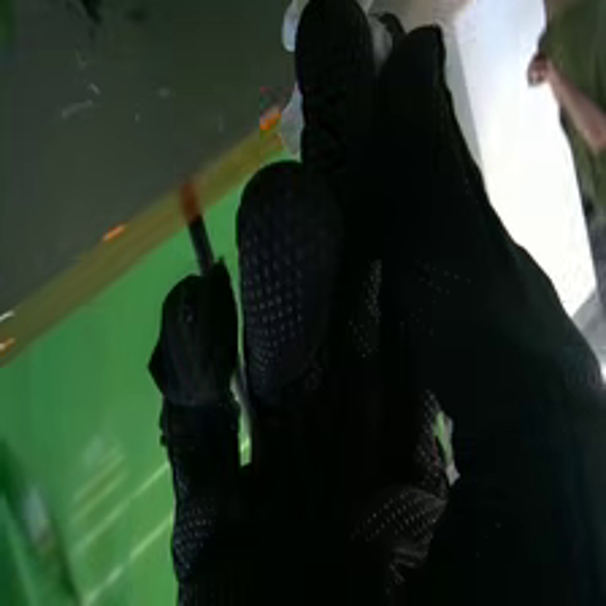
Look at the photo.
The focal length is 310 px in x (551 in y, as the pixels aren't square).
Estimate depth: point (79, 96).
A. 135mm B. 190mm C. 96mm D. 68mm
A.
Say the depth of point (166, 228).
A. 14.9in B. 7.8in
A.
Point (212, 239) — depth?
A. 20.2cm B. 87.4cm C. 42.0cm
C.
